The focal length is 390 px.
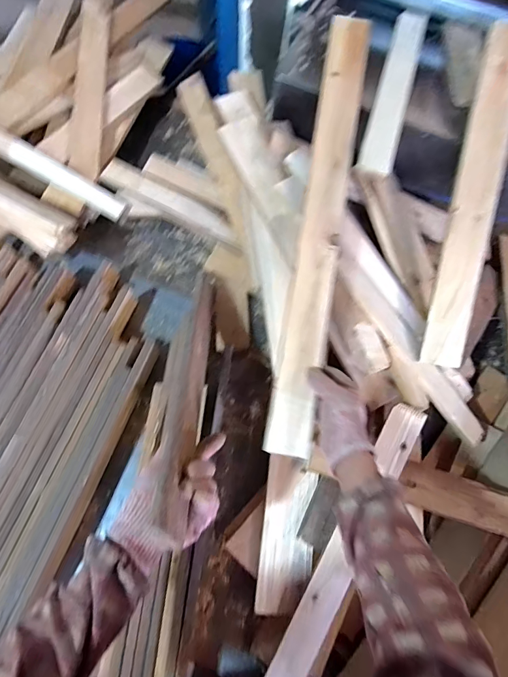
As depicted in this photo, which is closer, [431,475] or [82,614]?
[82,614]

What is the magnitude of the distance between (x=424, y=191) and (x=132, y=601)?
2.518ft

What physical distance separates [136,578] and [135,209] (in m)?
0.662

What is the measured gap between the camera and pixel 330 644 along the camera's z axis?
54.9cm

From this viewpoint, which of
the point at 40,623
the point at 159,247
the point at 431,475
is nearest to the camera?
the point at 40,623

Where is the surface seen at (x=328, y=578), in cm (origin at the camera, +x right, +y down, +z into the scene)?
(10.5, 33.8, 54.2)

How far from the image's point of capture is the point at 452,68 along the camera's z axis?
661 millimetres

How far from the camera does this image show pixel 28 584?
530 millimetres

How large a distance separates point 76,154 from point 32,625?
30.05 inches

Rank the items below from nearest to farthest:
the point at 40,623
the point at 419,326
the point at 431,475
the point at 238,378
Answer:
the point at 40,623 < the point at 431,475 < the point at 419,326 < the point at 238,378

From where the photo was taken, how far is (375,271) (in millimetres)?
647

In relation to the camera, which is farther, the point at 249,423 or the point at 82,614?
the point at 249,423

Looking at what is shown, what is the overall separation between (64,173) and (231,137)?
34.0 cm

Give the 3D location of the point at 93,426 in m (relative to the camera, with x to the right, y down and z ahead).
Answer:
(-0.256, 0.142, 0.616)

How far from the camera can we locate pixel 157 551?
422 millimetres

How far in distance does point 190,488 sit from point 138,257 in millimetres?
520

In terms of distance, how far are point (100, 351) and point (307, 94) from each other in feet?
1.824

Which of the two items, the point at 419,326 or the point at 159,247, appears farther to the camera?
the point at 159,247

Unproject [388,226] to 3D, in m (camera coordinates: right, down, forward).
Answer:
(0.228, -0.191, 0.656)

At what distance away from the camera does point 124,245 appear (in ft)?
2.638

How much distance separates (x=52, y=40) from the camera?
2.966 feet

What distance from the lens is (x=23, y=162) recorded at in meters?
0.721

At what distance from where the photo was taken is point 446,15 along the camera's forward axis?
0.668m
